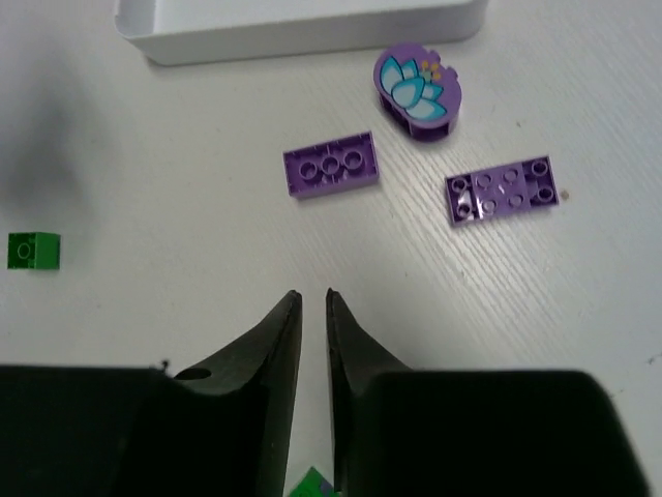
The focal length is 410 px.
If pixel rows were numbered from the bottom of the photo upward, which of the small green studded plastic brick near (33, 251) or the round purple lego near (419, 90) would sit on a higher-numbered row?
The round purple lego.

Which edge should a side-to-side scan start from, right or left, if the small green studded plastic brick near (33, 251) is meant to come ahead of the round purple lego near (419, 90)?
Left.

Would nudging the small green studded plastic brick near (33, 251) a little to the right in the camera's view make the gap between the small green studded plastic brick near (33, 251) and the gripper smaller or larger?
Smaller.

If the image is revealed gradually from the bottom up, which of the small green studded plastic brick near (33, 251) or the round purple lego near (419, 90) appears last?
The round purple lego.

